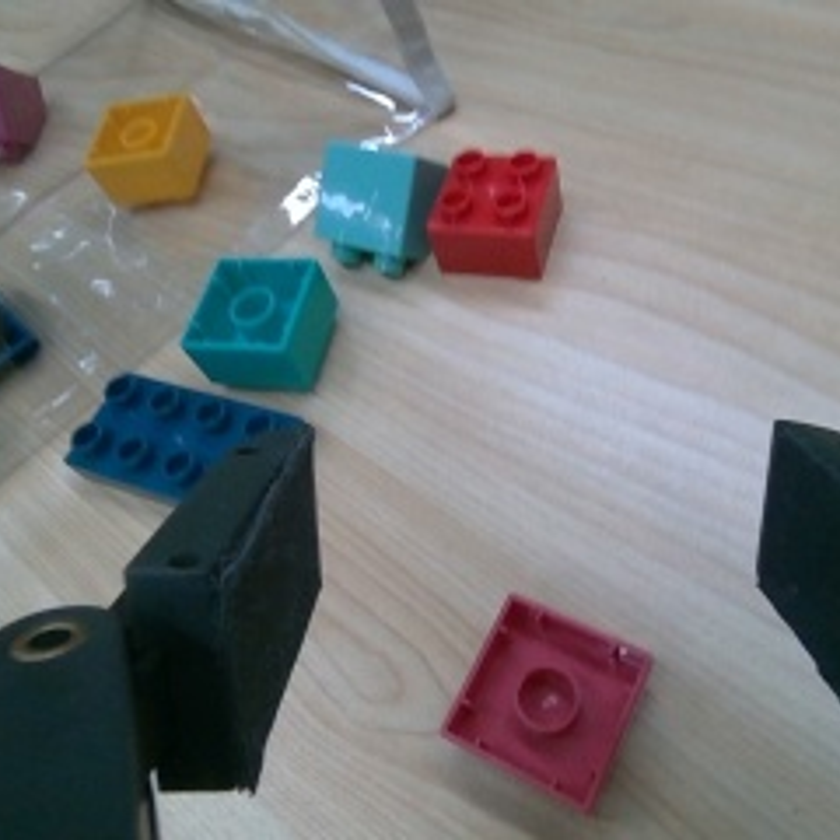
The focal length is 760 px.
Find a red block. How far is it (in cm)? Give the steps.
Pixel: (498, 204)
Edges: (489, 275), (500, 160)
Apparent size = √((500 - 489)² + (275 - 160)²) = 116 px
Actual size ≈ 3.3 cm
Distance = focal length · actual size / apparent size = 760 · 3.3 / 116 = 21.6 cm
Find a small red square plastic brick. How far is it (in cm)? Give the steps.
Pixel: (544, 705)
Edges: (515, 772), (587, 628)
Apparent size = √((587 - 515)² + (772 - 628)²) = 161 px
Actual size ≈ 3.1 cm
Distance = focal length · actual size / apparent size = 760 · 3.1 / 161 = 14.6 cm
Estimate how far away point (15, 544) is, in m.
0.208
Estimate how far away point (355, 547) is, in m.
0.187
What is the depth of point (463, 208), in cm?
21.0
